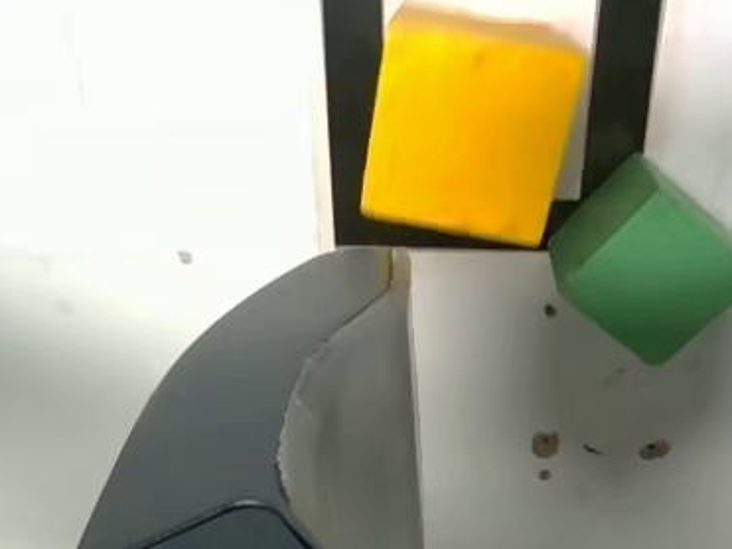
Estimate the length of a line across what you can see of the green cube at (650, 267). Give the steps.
Real size ≈ 5.4 cm
Edges: (584, 201), (708, 325)
Size in the image = √((708 - 584)² + (325 - 201)²) = 175 px
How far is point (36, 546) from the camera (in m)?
0.34
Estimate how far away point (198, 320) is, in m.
0.28
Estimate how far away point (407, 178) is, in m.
0.16
